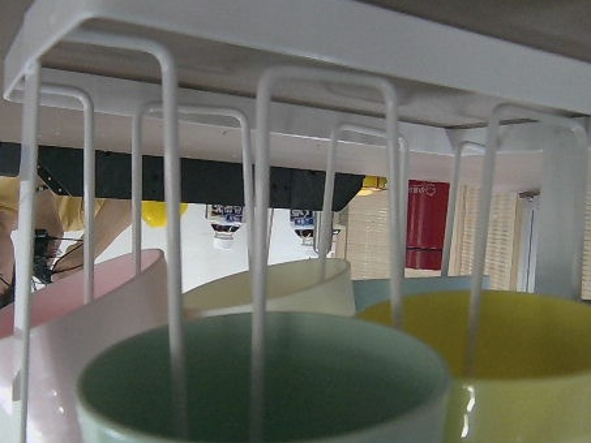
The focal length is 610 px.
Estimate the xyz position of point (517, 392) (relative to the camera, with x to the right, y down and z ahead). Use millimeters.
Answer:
(48, 38, 136)

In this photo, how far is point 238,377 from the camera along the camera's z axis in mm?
159

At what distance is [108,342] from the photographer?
0.186 meters

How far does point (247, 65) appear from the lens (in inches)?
7.95

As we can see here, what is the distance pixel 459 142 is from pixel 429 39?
17.6cm

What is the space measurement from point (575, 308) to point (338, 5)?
0.378 ft

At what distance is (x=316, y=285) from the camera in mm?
224

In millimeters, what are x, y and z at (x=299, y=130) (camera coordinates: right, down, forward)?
(2, -41, 276)

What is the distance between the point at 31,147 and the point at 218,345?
0.072 meters

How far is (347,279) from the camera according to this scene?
241 mm

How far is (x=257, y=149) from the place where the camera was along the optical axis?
0.151 meters

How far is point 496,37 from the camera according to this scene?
15.7 cm

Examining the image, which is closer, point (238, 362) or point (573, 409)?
point (573, 409)

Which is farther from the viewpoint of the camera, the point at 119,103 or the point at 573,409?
the point at 119,103

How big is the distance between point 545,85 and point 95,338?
14.8 cm

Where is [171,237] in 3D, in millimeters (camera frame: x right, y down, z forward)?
(-29, 4, 141)

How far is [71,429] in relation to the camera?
7.32 inches

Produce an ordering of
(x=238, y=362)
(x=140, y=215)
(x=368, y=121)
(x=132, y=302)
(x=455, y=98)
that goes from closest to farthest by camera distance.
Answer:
(x=238, y=362)
(x=132, y=302)
(x=140, y=215)
(x=455, y=98)
(x=368, y=121)

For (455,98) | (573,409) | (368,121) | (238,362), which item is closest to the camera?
(573,409)

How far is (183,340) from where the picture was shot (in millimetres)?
143

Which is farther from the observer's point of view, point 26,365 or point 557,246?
point 557,246

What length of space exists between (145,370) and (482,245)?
112 millimetres

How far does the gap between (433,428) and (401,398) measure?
0.032 meters
